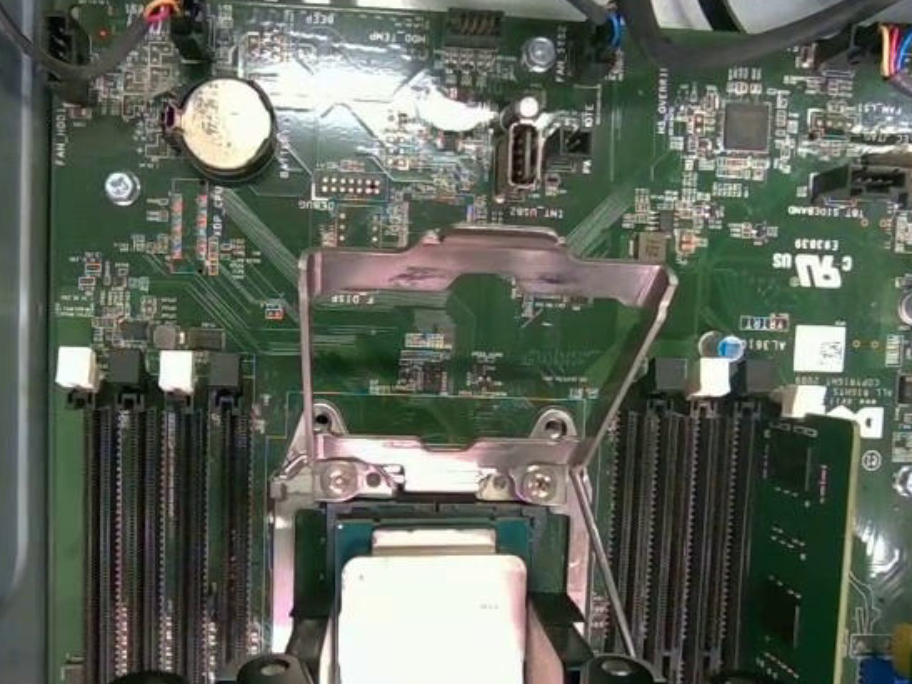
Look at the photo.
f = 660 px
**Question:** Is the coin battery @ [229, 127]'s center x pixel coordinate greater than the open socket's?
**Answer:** No

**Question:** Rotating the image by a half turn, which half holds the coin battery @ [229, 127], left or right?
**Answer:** Right

